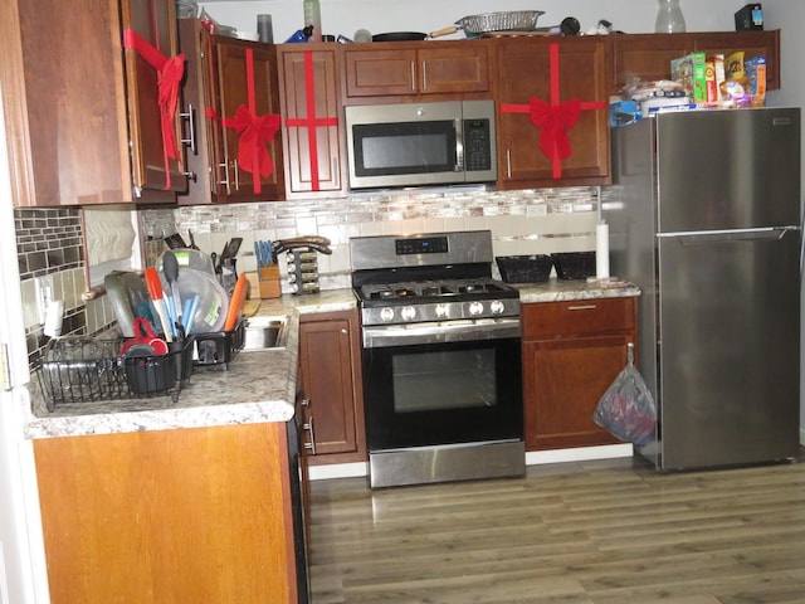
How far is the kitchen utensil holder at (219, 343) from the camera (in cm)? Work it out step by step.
Edge pixels: (193, 358), (245, 340)
Actual span ≈ 14.3 cm
Apparent span = √((245 − 193)² + (358 − 340)²) = 55 px
Focal length ≈ 820 px
Distance = focal length × actual span ÷ apparent span = 820 × 14.3 ÷ 55 = 213.2 cm
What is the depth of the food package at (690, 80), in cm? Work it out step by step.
Edge pixels: (696, 52), (696, 104)
Actual span ≈ 23.7 cm
Apparent span = 104 − 52 = 52 px
Distance = focal length × actual span ÷ apparent span = 820 × 23.7 ÷ 52 = 373.7 cm
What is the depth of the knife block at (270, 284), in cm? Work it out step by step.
Edge pixels: (268, 265), (271, 298)
Actual span ≈ 16.6 cm
Apparent span = √((271 − 268)² + (298 − 265)²) = 33 px
Distance = focal length × actual span ÷ apparent span = 820 × 16.6 ÷ 33 = 412.5 cm
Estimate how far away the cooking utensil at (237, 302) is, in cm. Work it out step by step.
Edge pixels: (246, 274), (227, 332)
Actual span ≈ 16.6 cm
Apparent span = √((246 − 227)² + (332 − 274)²) = 61 px
Distance = focal length × actual span ÷ apparent span = 820 × 16.6 ÷ 61 = 223.1 cm
